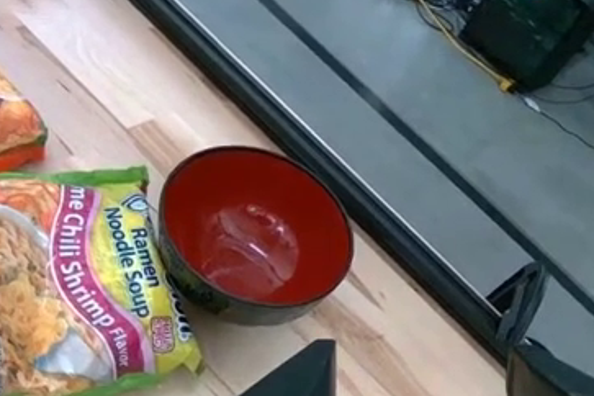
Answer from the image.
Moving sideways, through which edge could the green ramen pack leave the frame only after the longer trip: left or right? right
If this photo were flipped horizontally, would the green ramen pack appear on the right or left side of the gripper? right
